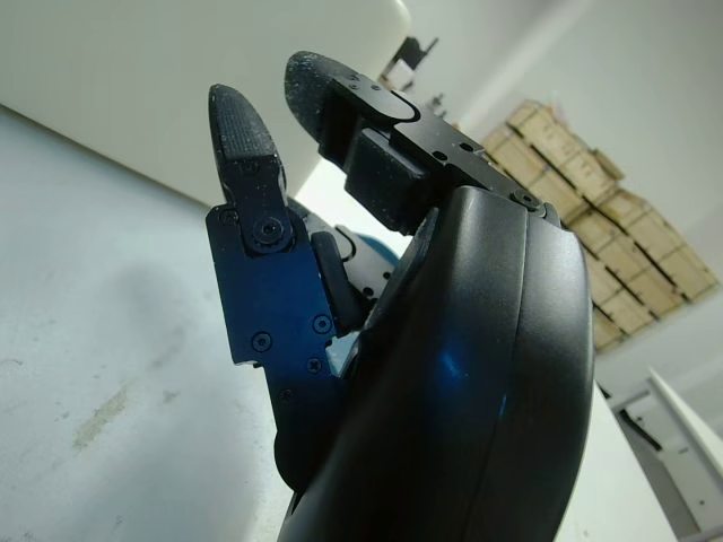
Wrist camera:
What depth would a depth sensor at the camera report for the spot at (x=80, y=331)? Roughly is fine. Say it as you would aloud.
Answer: fifteen centimetres
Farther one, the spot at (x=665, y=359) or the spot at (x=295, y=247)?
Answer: the spot at (x=665, y=359)
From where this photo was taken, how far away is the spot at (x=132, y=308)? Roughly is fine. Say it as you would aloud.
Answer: seventeen centimetres
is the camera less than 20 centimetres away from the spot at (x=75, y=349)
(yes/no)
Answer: yes
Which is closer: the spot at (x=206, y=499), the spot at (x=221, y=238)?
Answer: the spot at (x=221, y=238)
